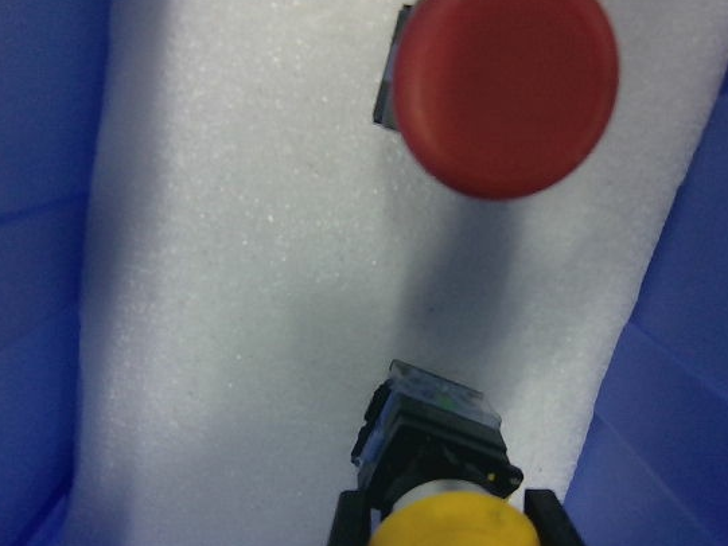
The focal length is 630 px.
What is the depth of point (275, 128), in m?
0.20
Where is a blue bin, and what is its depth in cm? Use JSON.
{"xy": [699, 482], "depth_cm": 16.9}
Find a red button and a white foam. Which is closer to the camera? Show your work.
Red button: pixel (505, 74), depth ≈ 10.2 cm
White foam: pixel (277, 253), depth ≈ 20.7 cm
Compare the depths: 10.2 < 20.7
Closer to the camera: red button
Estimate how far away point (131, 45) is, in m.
0.18
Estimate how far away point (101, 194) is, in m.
0.20
